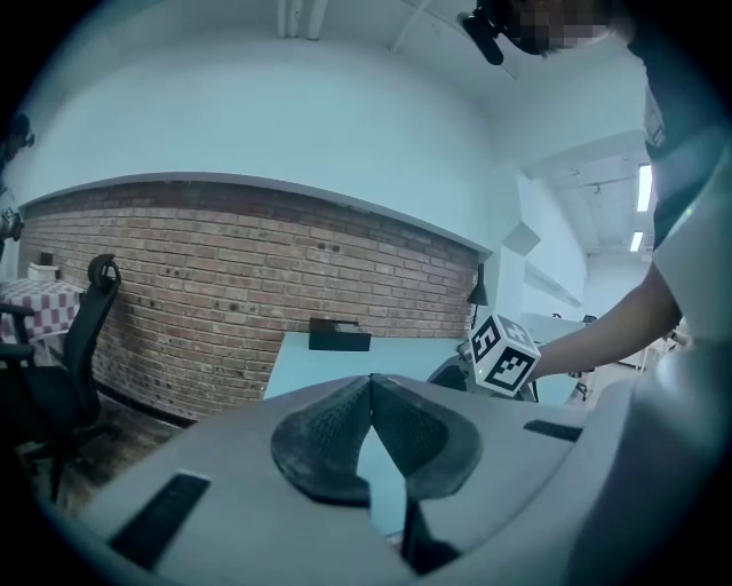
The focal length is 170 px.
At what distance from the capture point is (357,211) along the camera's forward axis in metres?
0.883

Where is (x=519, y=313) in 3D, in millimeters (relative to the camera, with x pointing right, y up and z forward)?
(1273, -190, 1157)

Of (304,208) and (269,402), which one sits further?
(304,208)

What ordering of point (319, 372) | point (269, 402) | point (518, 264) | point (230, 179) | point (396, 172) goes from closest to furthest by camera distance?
1. point (269, 402)
2. point (319, 372)
3. point (230, 179)
4. point (396, 172)
5. point (518, 264)

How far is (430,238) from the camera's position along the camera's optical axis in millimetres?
1047

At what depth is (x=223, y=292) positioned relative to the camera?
69.3 cm

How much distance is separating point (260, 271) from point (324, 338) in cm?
45.0

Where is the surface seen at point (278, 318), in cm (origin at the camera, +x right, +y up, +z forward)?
(-43.1, -14.0, 78.9)

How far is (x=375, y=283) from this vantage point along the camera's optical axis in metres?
0.943

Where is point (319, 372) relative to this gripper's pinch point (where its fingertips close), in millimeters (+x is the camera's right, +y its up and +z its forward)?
(-152, -201, 384)

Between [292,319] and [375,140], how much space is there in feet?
3.377

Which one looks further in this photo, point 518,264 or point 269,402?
point 518,264

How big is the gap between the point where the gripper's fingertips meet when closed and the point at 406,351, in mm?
744

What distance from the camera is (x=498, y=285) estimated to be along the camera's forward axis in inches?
40.54

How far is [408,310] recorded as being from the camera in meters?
1.024

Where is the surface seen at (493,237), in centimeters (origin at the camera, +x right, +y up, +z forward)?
(92.0, 38.3, 106.3)

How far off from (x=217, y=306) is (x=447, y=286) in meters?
1.348

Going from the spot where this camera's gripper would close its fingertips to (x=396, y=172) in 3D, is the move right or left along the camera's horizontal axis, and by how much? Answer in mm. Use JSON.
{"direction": "right", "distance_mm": 147}

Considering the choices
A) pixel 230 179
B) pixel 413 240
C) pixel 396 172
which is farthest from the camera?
pixel 413 240

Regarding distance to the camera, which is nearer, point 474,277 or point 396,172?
point 396,172

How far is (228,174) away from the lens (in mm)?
548

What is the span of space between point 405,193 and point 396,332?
2.537ft

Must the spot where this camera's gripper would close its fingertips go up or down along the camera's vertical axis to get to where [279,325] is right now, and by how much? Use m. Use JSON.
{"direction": "down", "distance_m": 0.121}

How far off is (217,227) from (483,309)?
1.689m

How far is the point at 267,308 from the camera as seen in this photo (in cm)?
76.8

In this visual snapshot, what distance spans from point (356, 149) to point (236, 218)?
67.8 centimetres

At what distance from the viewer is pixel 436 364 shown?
673 millimetres
